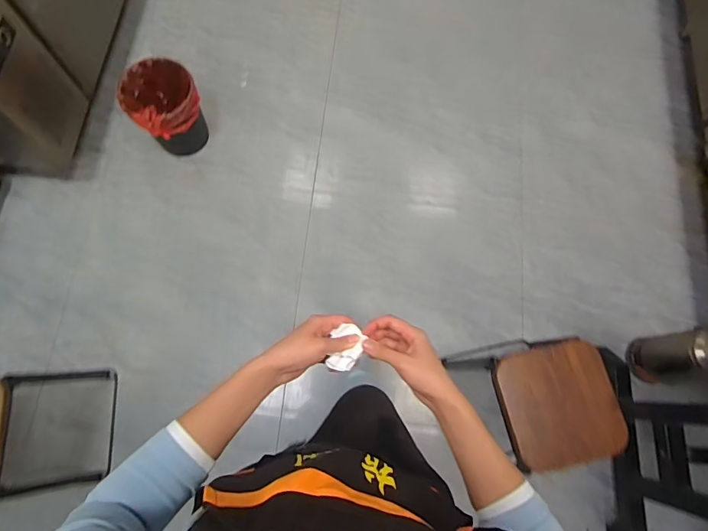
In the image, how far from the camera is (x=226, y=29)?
1.812 metres

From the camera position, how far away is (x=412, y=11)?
1.965 meters

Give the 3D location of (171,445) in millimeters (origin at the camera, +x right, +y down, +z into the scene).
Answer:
(-191, 188, 450)

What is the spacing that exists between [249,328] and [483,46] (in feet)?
5.095

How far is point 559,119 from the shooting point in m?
1.752

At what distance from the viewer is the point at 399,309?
4.845ft

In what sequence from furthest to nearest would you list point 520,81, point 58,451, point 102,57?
1. point 520,81
2. point 102,57
3. point 58,451

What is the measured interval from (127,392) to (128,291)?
0.338 meters

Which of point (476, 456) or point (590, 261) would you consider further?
point (590, 261)

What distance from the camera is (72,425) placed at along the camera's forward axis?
138.1 cm

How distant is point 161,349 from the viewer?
4.851 feet

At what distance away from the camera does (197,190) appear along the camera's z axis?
1.599 m

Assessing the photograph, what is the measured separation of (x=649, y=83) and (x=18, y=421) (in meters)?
2.511

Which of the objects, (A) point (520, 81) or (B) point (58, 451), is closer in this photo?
(B) point (58, 451)

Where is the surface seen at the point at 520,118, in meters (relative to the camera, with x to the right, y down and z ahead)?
(0.678, -0.598, 1.766)

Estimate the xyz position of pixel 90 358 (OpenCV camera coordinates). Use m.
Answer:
(-0.857, 0.303, 1.407)

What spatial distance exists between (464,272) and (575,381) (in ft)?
2.057

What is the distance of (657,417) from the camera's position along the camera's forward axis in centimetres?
117.9

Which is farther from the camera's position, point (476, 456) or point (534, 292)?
point (534, 292)

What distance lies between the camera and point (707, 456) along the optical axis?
3.352 feet

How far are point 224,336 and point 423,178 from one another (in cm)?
93.8

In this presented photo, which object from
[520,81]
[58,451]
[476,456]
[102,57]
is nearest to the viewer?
[476,456]

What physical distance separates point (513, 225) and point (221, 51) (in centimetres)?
135.3
